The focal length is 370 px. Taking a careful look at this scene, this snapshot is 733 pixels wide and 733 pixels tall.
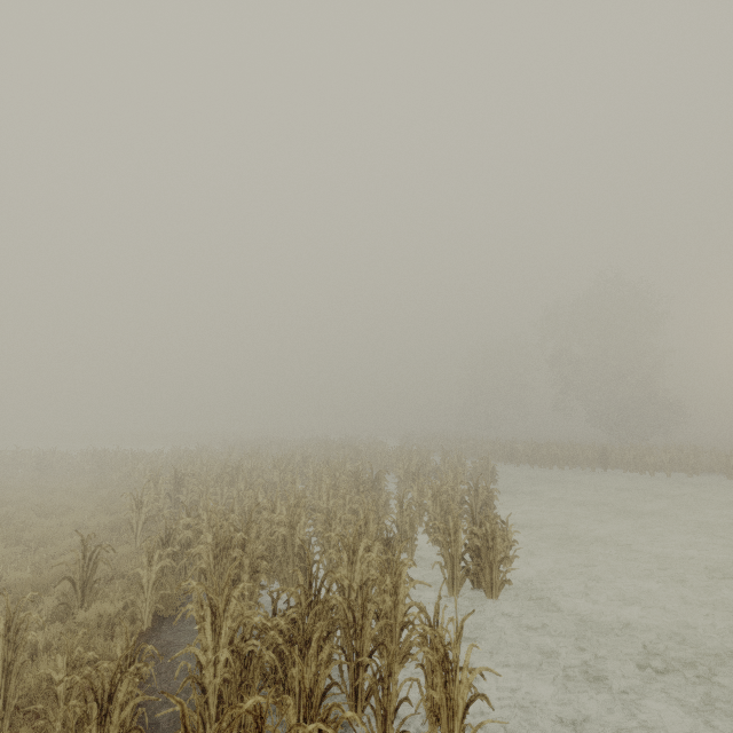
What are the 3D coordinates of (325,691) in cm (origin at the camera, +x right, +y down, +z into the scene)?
(-46, 369, 416)

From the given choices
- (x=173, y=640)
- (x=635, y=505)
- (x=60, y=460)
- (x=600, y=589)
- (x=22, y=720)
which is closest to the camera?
(x=22, y=720)

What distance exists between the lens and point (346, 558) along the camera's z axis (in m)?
6.20

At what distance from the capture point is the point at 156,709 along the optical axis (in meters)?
4.78

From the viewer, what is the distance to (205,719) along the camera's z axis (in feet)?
13.8

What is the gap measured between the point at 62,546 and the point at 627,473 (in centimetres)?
2947

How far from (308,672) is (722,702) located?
232 inches

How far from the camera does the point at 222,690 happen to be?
3674 mm

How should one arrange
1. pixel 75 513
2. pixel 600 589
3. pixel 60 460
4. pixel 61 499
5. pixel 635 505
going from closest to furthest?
pixel 600 589, pixel 75 513, pixel 61 499, pixel 635 505, pixel 60 460

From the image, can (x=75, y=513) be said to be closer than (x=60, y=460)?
Yes

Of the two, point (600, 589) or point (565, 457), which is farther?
point (565, 457)

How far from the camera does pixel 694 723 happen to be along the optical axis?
4.82 m

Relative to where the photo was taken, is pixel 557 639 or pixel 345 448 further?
pixel 345 448

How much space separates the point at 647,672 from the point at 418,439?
3469 cm

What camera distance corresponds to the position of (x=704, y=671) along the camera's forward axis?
5.81 meters

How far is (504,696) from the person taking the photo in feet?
17.0

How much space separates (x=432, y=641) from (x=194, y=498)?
389 inches

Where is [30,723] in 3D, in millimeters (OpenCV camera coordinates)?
(-4038, 4285, 4402)

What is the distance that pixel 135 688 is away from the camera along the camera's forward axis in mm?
3744

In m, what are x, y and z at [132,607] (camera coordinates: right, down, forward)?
(-4.11, 4.23, 6.43)

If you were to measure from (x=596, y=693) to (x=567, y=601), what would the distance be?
2846mm

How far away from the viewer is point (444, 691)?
3.99 metres

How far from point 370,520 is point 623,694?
4.82 metres
